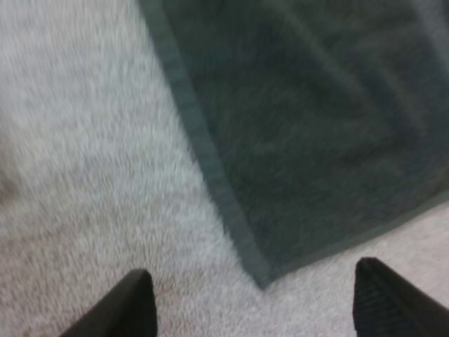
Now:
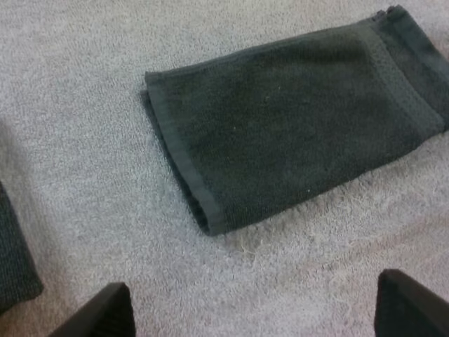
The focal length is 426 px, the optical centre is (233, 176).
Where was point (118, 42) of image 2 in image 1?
out of view
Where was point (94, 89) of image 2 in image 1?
out of view
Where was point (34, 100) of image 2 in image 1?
out of view
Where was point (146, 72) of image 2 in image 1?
out of view
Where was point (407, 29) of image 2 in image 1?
out of view
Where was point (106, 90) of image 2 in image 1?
out of view
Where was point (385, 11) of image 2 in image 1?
out of view
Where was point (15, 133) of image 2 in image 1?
out of view
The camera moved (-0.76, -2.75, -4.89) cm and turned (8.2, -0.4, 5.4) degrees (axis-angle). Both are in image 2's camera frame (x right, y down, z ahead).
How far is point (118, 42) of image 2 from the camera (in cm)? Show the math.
Same point in image 1: out of view, so can't triangulate
Depth by eye: about 32.0 cm
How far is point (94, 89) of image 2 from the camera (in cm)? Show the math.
Same point in image 1: out of view, so can't triangulate
Depth by eye: about 30.1 cm
